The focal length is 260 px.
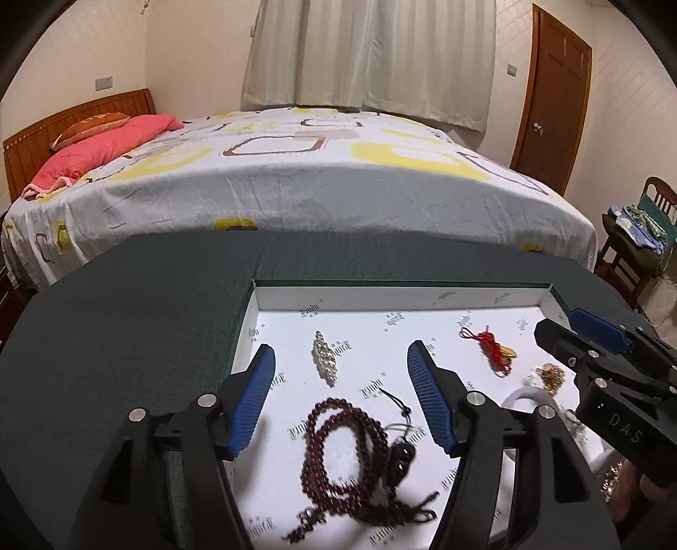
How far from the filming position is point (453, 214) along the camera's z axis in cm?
39.2

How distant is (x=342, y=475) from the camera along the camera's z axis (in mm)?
129

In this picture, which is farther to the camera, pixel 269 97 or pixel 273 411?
pixel 269 97

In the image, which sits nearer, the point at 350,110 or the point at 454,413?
the point at 454,413

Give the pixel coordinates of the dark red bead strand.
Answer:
[356, 457]

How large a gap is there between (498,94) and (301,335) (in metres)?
2.120

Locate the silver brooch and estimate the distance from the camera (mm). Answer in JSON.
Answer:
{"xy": [325, 364], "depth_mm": 192}

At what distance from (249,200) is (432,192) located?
0.960ft

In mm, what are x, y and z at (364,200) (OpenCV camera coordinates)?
(35, -126, 385)

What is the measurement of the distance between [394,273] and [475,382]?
166 mm

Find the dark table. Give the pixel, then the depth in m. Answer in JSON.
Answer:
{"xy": [127, 322], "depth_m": 0.206}

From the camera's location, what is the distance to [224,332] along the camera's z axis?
215 mm

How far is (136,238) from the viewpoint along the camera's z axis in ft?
1.153

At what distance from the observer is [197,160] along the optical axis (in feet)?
1.409

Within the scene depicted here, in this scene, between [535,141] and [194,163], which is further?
[535,141]

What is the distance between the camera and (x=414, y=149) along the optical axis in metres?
0.513

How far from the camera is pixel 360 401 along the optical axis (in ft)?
0.558

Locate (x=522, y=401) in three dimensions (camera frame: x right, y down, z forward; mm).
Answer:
(154, 101, 164)

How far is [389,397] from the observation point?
0.173 m

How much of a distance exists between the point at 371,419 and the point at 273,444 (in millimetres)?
66
